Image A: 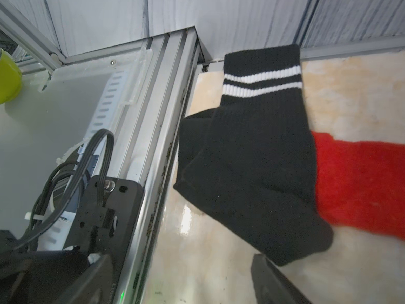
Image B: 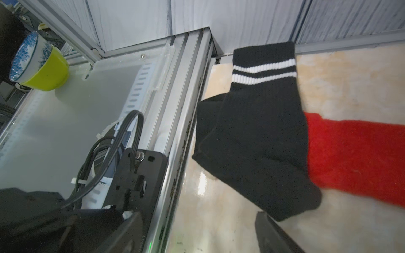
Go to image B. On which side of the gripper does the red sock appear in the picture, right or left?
Right

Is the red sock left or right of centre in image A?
Right

